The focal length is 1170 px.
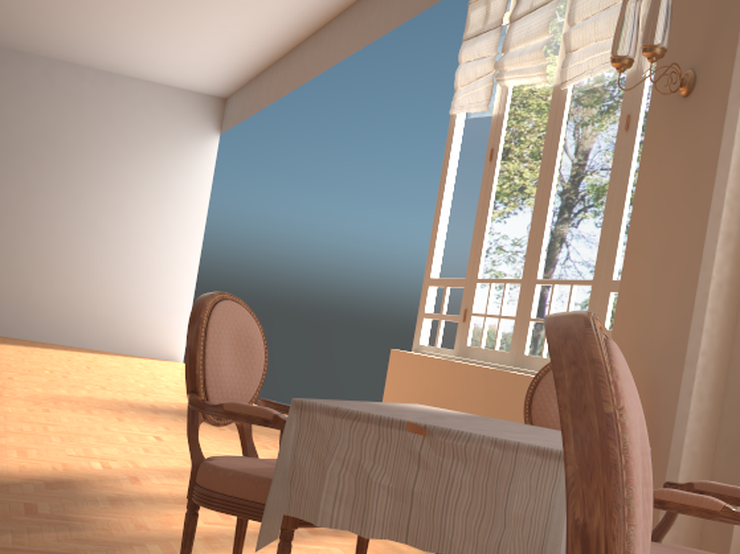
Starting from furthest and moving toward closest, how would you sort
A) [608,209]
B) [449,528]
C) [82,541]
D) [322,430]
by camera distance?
[608,209] > [82,541] > [322,430] > [449,528]

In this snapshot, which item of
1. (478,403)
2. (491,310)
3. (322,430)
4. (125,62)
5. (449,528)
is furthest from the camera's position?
(125,62)

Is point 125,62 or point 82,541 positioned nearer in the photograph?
point 82,541

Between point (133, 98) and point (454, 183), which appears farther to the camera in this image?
point (133, 98)

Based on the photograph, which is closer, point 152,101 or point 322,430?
point 322,430

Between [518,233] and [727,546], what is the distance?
3.17 m

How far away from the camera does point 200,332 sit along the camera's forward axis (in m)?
3.51

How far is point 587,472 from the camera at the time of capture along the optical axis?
3.03 ft

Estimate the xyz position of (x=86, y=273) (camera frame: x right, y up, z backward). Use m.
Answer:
(-4.08, 0.04, -17.36)

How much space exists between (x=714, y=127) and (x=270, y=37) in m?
10.1

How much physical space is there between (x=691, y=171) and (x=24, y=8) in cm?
1186

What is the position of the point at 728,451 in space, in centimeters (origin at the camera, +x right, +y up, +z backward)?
(120, -58, -381)

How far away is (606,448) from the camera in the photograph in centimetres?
93

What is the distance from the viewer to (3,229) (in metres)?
17.0

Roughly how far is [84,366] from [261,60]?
173 inches

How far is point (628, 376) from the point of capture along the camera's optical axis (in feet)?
3.56

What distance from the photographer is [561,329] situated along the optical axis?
40.7 inches

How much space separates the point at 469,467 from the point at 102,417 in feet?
19.3

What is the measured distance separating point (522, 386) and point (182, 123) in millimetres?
12697

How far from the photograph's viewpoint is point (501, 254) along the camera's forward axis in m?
6.85

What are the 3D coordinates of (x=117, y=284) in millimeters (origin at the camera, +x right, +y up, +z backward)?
(-3671, -131, -17477)

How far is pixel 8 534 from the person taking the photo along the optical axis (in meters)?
4.05

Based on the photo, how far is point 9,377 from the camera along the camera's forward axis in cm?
1038
